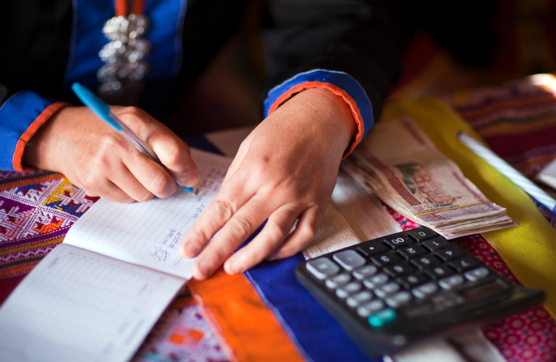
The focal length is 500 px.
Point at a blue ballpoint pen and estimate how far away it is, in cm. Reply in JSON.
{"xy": [118, 124], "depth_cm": 36.9}
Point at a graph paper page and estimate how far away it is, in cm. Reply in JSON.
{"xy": [151, 222], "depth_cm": 40.4}
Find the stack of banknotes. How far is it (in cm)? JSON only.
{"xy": [421, 182], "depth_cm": 45.9}
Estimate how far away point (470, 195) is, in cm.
44.6
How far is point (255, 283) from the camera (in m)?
0.361
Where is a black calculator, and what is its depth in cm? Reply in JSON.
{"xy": [410, 290], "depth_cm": 33.5}
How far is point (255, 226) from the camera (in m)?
0.378
